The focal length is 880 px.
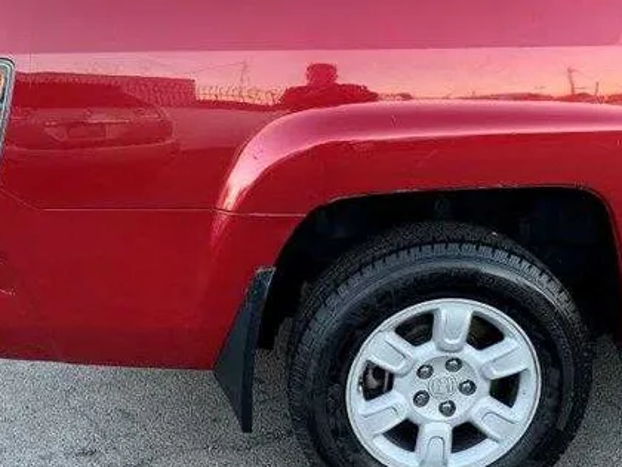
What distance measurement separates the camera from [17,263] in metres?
2.29

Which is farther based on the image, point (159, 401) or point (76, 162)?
point (159, 401)

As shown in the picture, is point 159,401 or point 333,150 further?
point 159,401

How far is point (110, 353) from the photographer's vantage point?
2389 mm

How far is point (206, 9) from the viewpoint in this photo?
211 cm

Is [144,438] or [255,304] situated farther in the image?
[144,438]

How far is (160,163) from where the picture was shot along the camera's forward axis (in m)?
2.14

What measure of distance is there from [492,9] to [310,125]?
0.52 metres

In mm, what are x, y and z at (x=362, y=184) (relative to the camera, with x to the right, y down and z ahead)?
(125, -119, 2135)

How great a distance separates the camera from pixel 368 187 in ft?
7.02

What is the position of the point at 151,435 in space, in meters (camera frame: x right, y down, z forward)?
(-0.53, 0.68, 3.01)

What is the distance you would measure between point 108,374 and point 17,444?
51cm

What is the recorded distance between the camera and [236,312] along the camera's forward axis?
2274mm

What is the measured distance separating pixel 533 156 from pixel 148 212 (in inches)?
37.4

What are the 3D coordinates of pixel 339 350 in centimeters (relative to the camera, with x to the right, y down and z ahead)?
(8, 30, 226)

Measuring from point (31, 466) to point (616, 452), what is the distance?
1.87 meters

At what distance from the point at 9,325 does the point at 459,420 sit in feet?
4.01

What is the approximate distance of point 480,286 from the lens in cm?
224

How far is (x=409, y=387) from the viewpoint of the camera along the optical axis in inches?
92.7

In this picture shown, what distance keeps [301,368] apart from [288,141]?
60 centimetres

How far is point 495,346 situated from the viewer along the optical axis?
91.8 inches
